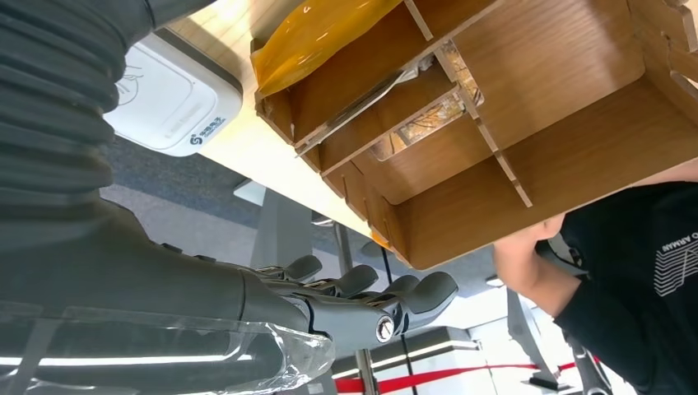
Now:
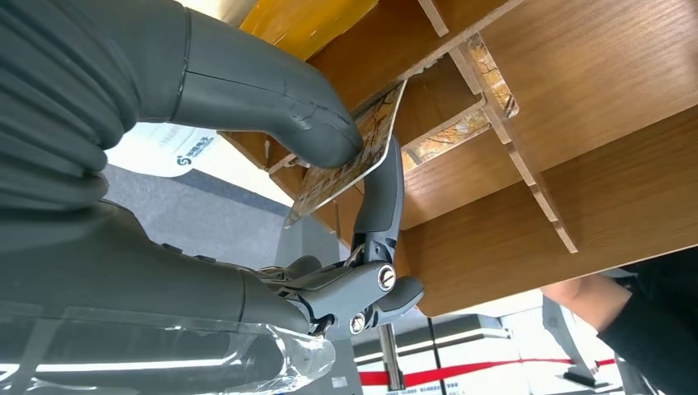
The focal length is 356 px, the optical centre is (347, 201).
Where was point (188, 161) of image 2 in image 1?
[200, 141]
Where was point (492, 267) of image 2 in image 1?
[464, 228]
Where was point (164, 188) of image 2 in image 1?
[132, 200]
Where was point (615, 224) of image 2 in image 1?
[557, 186]
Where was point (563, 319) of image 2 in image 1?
[527, 326]
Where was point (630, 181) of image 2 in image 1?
[567, 153]
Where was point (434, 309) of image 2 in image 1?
[417, 268]
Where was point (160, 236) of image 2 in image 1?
hidden
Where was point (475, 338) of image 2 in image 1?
[445, 351]
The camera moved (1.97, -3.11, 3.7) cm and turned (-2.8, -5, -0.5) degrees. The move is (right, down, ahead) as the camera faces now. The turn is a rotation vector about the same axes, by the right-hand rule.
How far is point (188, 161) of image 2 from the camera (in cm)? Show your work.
In image 1: (200, 141)
Lens distortion: small
Without the rotation = (200, 141) rotated by (2.8, 5, 0.5) degrees = (235, 124)
Parallax in x = 235 - 188 = 47 px
Pixels from centre = 235 - 347 = -112 px
Depth = (focal length · move right - pixels from centre · move ahead) / parallax = (356 · 1.97 - (-112) · 3.7) / 47 = (701.32 - (-414.4)) / 47 = 1115.72 / 47 = 23.7 cm
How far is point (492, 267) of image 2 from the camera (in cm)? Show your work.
In image 1: (464, 228)
Lens distortion: small
Without the rotation = (464, 228) rotated by (2.8, 5, 0.5) degrees = (499, 212)
Parallax in y = 212 - 267 = -55 px
Pixels from centre = 212 - 201 = 11 px
Depth = (focal length · move down - pixels from centre · move ahead) / parallax = (356 · (-3.11) - 11 · 3.7) / (-55) = (-1107.16 - 40.7) / (-55) = -1147.86 / (-55) = 20.9 cm
